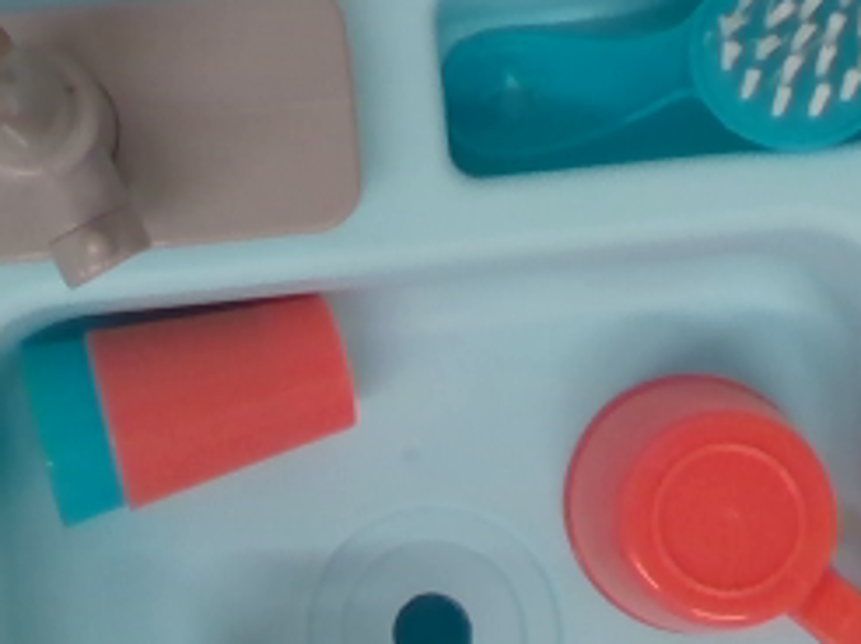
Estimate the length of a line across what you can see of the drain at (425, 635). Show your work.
Actual size: about 5.6 cm
Endpoints: (313, 635), (558, 635)
Size in pixels = 558 - 313 = 245 px
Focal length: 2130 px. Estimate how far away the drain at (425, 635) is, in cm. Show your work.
Depth = focal length * actual size / size in pixels = 2130 * 5.6 / 245 = 48.7 cm
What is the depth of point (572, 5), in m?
0.463
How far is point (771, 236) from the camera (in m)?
0.448
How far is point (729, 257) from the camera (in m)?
0.479
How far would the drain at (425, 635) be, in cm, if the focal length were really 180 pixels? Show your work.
Depth = focal length * actual size / size in pixels = 180 * 5.6 / 245 = 4.1 cm
